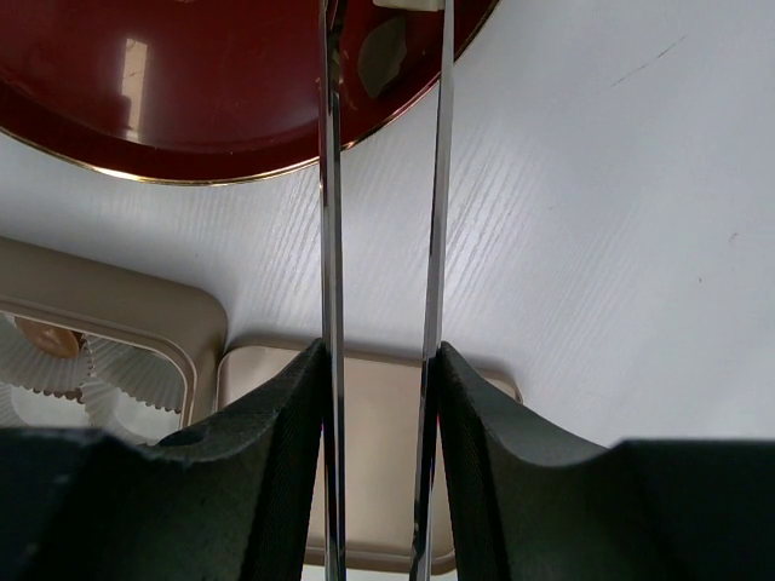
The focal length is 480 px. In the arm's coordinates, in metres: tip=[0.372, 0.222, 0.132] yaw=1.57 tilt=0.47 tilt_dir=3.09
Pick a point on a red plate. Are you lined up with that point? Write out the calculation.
Red plate: pixel (176, 91)
Spot straight below the gripper: (379, 240)
Error right in the picture ~ -0.093 m
Error up in the picture ~ 0.074 m
Picture right, in the arm's axes = (cos(yaw), sin(yaw)) = (cos(1.57), sin(1.57)) = (0.001, 1.000)
Picture up, in the arm's axes = (-sin(yaw), cos(yaw)) = (-1.000, 0.001)
Move = error right * picture right + error up * picture up = -0.093 * (0.001, 1.000) + 0.074 * (-1.000, 0.001) = (-0.074, -0.093) m
Target = tip + move = (0.372, 0.222) + (-0.074, -0.093) = (0.298, 0.129) m
Length of the move = sqrt((-0.074)**2 + (-0.093)**2) = 0.119 m
Lined up (within 0.02 m)? 0.119 >= 0.02, so no
